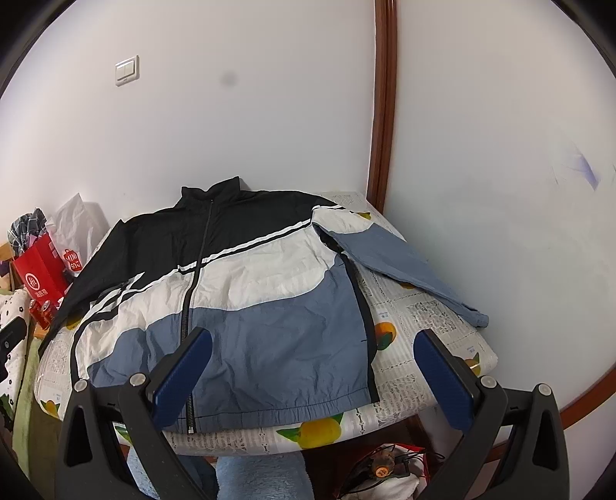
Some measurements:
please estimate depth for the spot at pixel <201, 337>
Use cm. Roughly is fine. Approx. 9cm
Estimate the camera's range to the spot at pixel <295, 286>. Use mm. Approx. 420mm
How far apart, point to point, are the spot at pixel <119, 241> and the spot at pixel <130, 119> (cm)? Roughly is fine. Approx. 39cm
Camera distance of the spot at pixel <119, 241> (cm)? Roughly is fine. Approx. 46cm
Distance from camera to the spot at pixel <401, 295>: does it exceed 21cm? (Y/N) Y
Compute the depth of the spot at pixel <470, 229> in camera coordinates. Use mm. Approx. 424mm
